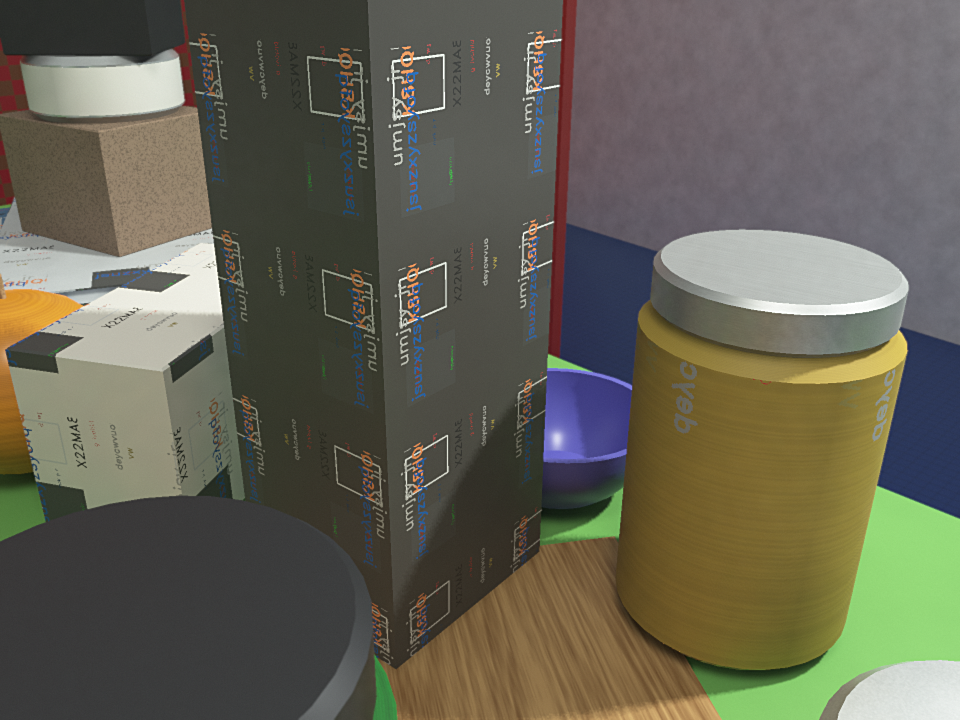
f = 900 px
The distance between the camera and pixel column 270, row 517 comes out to 127 millimetres.
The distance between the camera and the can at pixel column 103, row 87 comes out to 487 millimetres.
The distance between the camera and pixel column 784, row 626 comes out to 269 millimetres.
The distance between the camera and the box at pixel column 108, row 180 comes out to 490 millimetres.
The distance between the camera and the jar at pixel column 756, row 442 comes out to 244 millimetres.
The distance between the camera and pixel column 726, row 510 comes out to 255 millimetres.
